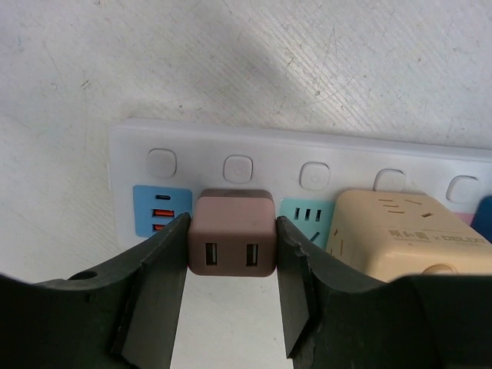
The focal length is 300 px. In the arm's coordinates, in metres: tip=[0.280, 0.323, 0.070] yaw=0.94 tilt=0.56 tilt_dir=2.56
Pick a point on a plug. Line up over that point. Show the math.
Plug: pixel (233, 227)
Spot straight below the gripper: (233, 222)
Error right in the image ~ 0.001 m
Error up in the image ~ 0.004 m
Image right, in the arm's axes = (cos(yaw), sin(yaw)) = (cos(0.94), sin(0.94)) = (0.590, 0.808)
Image up, in the arm's axes = (-sin(yaw), cos(yaw)) = (-0.808, 0.590)
Move = error right * image right + error up * image up = 0.001 * (0.590, 0.808) + 0.004 * (-0.808, 0.590) = (-0.003, 0.003) m
Target = tip + move = (0.280, 0.323) + (-0.003, 0.003) = (0.277, 0.326) m
Distance to move = sqrt((-0.003)**2 + 0.003**2) = 0.004 m
Already lined up (within 0.02 m)? 0.004 < 0.02, so yes
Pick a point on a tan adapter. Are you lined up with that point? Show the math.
Tan adapter: pixel (388, 234)
Spot straight below the gripper: (233, 222)
Error right in the image ~ 0.068 m
Error up in the image ~ 0.004 m
Image right, in the arm's axes = (cos(yaw), sin(yaw)) = (cos(0.94), sin(0.94)) = (0.590, 0.808)
Image up, in the arm's axes = (-sin(yaw), cos(yaw)) = (-0.808, 0.590)
Move = error right * image right + error up * image up = 0.068 * (0.590, 0.808) + 0.004 * (-0.808, 0.590) = (0.037, 0.057) m
Target = tip + move = (0.280, 0.323) + (0.037, 0.057) = (0.317, 0.380) m
Distance to move = sqrt(0.037**2 + 0.057**2) = 0.068 m
Lined up (within 0.02 m)? 0.068 >= 0.02, so no
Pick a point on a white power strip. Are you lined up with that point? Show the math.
White power strip: pixel (297, 165)
Spot straight below the gripper: (233, 222)
Error right in the image ~ 0.033 m
Error up in the image ~ 0.023 m
Image right, in the arm's axes = (cos(yaw), sin(yaw)) = (cos(0.94), sin(0.94)) = (0.590, 0.808)
Image up, in the arm's axes = (-sin(yaw), cos(yaw)) = (-0.808, 0.590)
Move = error right * image right + error up * image up = 0.033 * (0.590, 0.808) + 0.023 * (-0.808, 0.590) = (0.001, 0.040) m
Target = tip + move = (0.280, 0.323) + (0.001, 0.040) = (0.281, 0.363) m
Distance to move = sqrt(0.001**2 + 0.040**2) = 0.040 m
Lined up (within 0.02 m)? 0.040 >= 0.02, so no
